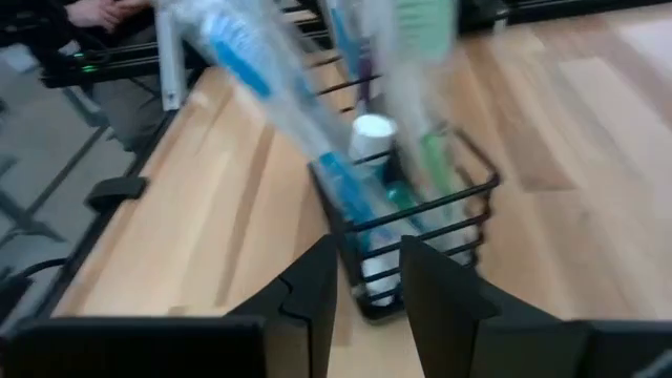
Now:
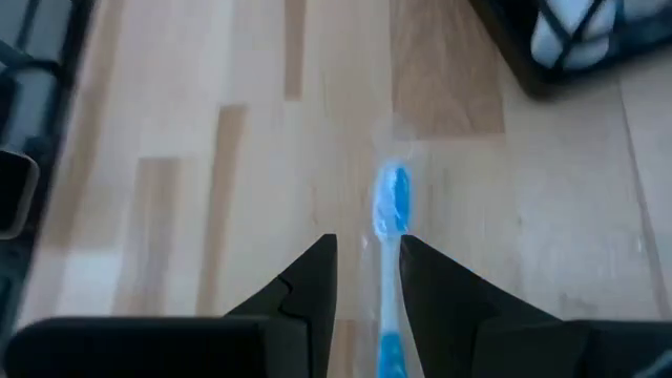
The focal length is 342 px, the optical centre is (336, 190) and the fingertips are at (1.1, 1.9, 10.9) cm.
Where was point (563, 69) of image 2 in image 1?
[372, 305]
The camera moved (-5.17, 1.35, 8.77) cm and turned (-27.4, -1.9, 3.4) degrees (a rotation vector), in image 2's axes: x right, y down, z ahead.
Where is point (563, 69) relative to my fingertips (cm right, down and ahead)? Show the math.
In image 1: (372, 305)
Lens distortion: small
Without the rotation = (372, 305) rotated by (27.4, 1.9, -3.4) degrees = (384, 135)
Shift in x = 384 - 563 = -179 px
Pixels from centre = 384 - 336 = 48 px
Depth = (focal length * move right - pixels from centre * move ahead) / shift = (342 * (-5.17) - 48 * 8.77) / (-179) = (-1768.14 - 420.96) / (-179) = -2189.1 / (-179) = 12.2 cm
Right of the camera = (x - centre x) * depth / focal length = (563 - 336) * 12.2 / 342 = 8.1 cm
Down from the camera = (y - centre y) * depth / focal length = (69 - 190) * 12.2 / 342 = -4.3 cm
From the fingertips = (right, down, depth) - fingertips = (8.1, -4.3, 12.2) - (1.1, 1.9, 10.9) = (7.0, -6.2, 1.3) cm
Is that point where the fingertips would close? no
